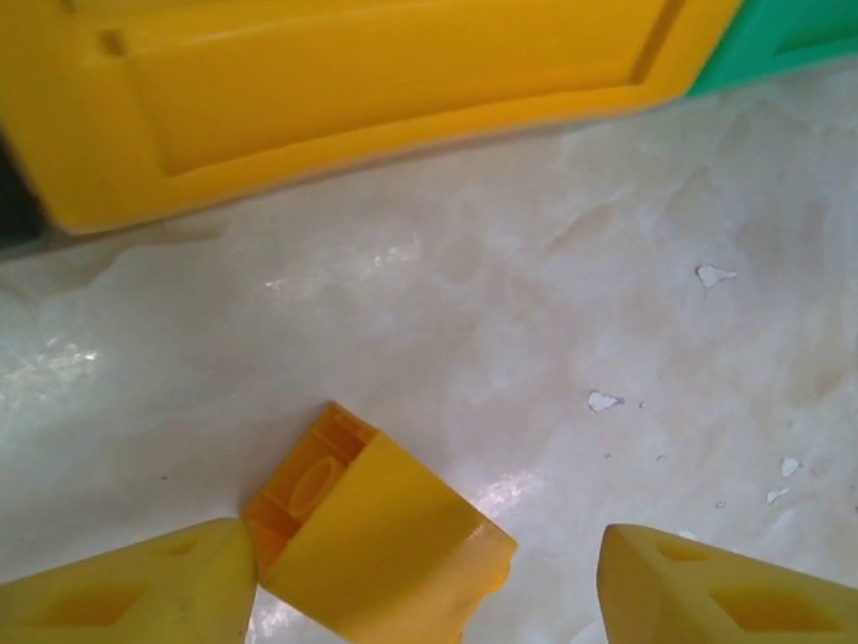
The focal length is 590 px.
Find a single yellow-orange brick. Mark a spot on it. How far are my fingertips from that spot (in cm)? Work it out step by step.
Where the fingertips would meet: at (428, 551), depth ≈ 9.4 cm
Single yellow-orange brick: at (381, 564), depth ≈ 10.3 cm
Ahead = object depth − fingertip depth = 10.3 − 9.4 = 0.9 cm
Right of the fingertips ≈ -0.8 cm
Down from the fingertips ≈ 0.6 cm
Straight-line distance = √(ahead² + right² + down²) = √(0.9² + (-0.8)² + 0.6²) = 1.3 cm
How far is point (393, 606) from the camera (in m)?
0.104
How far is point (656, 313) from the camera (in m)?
0.164
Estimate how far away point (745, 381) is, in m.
0.179
